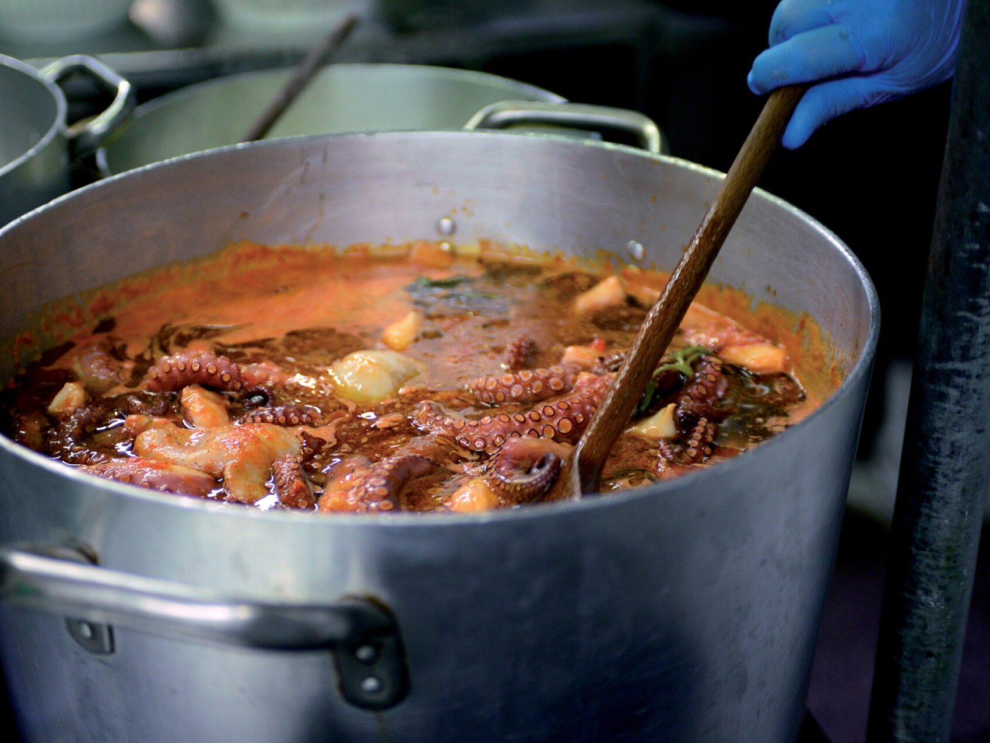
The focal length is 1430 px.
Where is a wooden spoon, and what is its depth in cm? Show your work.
Pixel: (677, 300)
Edge pixels: (559, 498), (794, 85)
Span in the image = √((794 − 559)² + (498 − 85)²) = 475 px
Real span ≈ 27.4 cm
Distance from the camera = focal length × real span ÷ span in the image = 1430 × 27.4 ÷ 475 = 82.5 cm
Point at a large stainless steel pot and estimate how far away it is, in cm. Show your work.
Pixel: (308, 111)
Edge pixels: (100, 151), (560, 97)
Span in the image = √((560 − 100)² + (151 − 97)²) = 463 px
Real span ≈ 44.0 cm
Distance from the camera = focal length × real span ÷ span in the image = 1430 × 44.0 ÷ 463 = 135.9 cm
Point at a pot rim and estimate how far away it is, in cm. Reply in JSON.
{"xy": [404, 521], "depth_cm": 61.6}
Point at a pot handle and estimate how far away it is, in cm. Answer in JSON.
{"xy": [202, 617], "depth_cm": 60.5}
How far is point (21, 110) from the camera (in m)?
1.177
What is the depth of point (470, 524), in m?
0.616
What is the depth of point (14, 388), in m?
0.961
